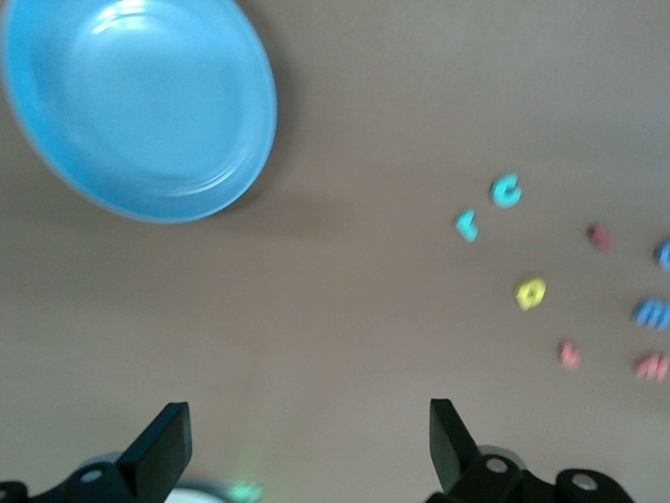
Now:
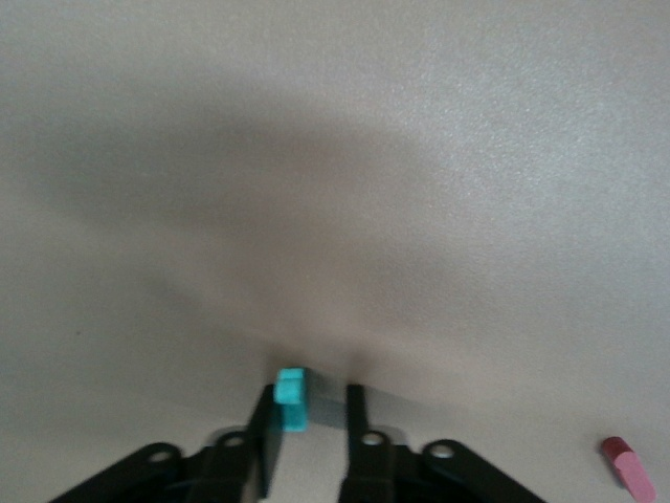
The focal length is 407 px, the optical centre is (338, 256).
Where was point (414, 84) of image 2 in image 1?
[496, 104]
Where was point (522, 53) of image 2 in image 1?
[535, 84]
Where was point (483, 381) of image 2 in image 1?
[534, 212]
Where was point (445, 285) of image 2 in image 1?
[515, 176]
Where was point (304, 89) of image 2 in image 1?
[455, 116]
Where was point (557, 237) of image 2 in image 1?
[557, 148]
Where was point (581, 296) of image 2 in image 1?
[570, 169]
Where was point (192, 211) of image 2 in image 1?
[415, 169]
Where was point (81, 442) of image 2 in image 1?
[372, 271]
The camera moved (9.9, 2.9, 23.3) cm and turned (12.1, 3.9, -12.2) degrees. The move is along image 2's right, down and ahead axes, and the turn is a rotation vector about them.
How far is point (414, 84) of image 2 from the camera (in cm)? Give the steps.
Match in image 1: (496, 104)
Lens distortion: small
Without the rotation = (496, 104) rotated by (-12.1, -3.9, 12.2) degrees = (476, 229)
Shift in y = 229 - 84 = 145 px
Pixels from centre = 229 - 256 = -27 px
Depth = (focal length × move down - pixels from centre × move ahead) / shift = (407 × 2.9 - (-27) × 23.3) / 145 = (1180.3 - (-629.1)) / 145 = 1809.4 / 145 = 12.5 cm
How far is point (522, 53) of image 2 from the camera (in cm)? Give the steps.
Match in image 1: (535, 84)
Lens distortion: small
Without the rotation = (535, 84) rotated by (-12.1, -3.9, 12.2) degrees = (513, 219)
Shift in y = 219 - 53 = 166 px
Pixels from centre = 219 - 256 = -37 px
Depth = (focal length × move down - pixels from centre × move ahead) / shift = (407 × 2.9 - (-37) × 23.3) / 166 = (1180.3 - (-862.1)) / 166 = 2042.4 / 166 = 12.3 cm
